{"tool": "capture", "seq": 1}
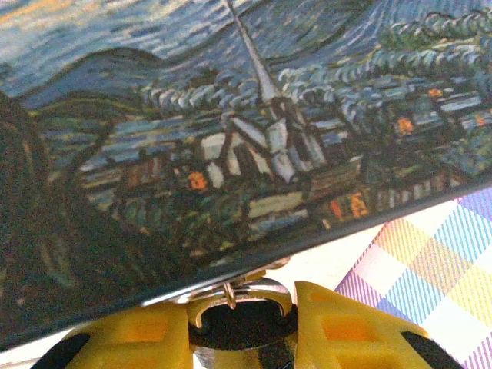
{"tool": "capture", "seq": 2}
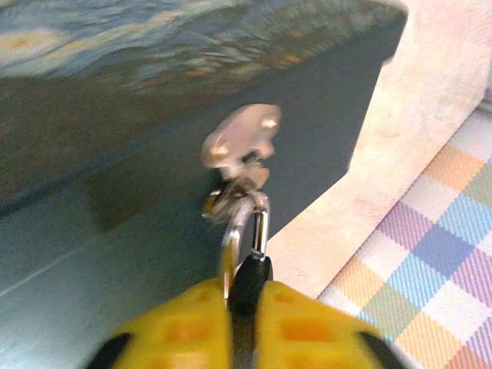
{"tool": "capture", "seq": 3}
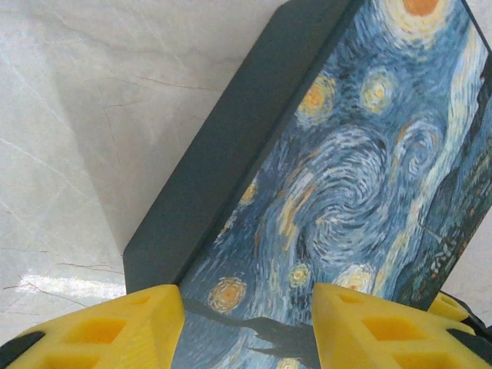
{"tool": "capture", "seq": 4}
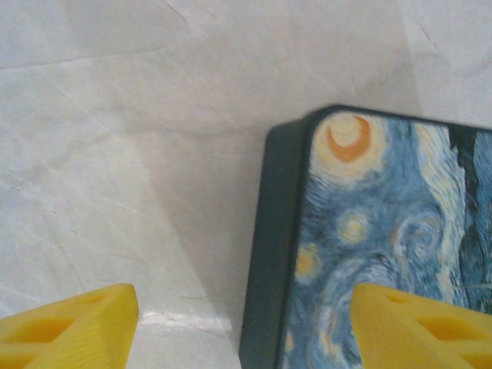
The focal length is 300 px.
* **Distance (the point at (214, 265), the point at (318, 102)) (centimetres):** 12.6
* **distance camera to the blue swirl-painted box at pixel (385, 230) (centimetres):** 13.0
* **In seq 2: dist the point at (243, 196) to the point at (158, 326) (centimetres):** 4.1
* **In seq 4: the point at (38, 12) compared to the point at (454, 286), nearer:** point at (454, 286)
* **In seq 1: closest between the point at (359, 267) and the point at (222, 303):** point at (222, 303)
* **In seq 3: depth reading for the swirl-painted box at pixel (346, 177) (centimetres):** 10.6
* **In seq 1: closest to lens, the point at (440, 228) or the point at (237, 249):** point at (237, 249)
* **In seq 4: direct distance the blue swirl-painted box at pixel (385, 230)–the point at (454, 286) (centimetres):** 4.8
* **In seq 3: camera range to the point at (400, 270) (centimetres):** 13.1
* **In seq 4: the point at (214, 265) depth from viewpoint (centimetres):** 19.8
